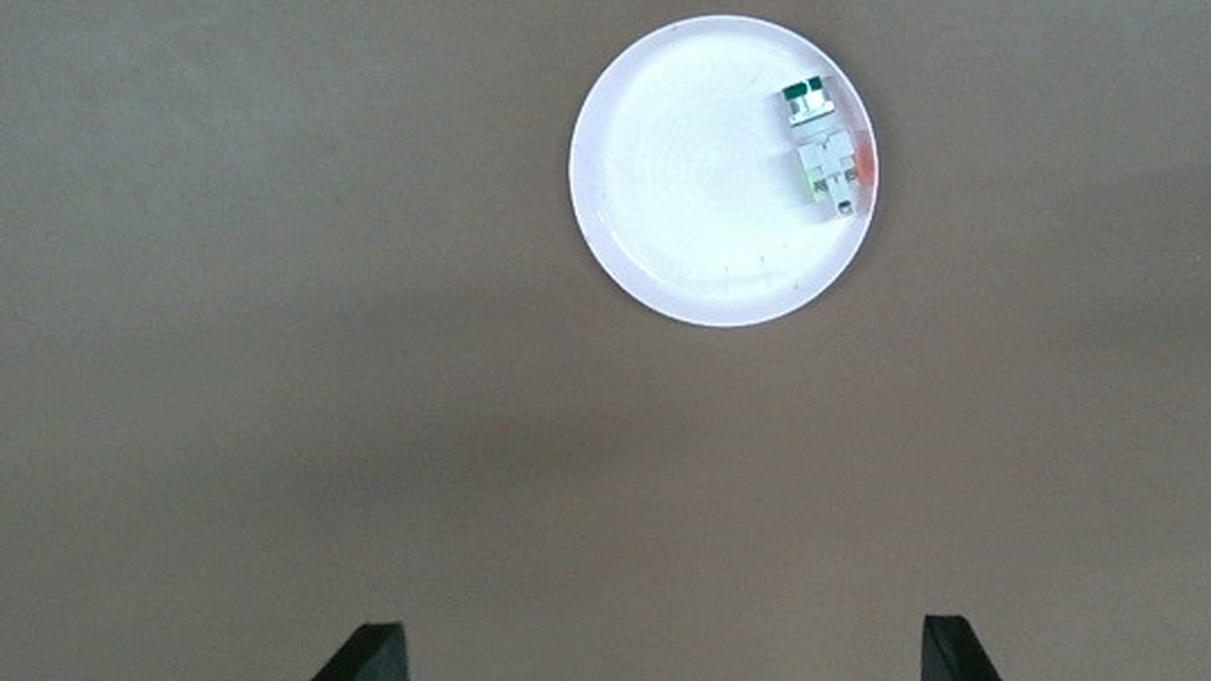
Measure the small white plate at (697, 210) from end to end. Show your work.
Real size ~ 18.6 cm
Edges: (723, 16), (723, 324)
Size in pixels = 324 - 16 = 308 px
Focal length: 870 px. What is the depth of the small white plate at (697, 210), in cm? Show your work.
Depth = focal length * real size / size in pixels = 870 * 18.6 / 308 = 52.5 cm
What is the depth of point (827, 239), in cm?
54.1
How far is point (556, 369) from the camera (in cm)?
56.8
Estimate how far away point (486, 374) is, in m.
0.570
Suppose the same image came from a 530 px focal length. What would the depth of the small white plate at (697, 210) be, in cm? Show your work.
Depth = focal length * real size / size in pixels = 530 * 18.6 / 308 = 32.0 cm
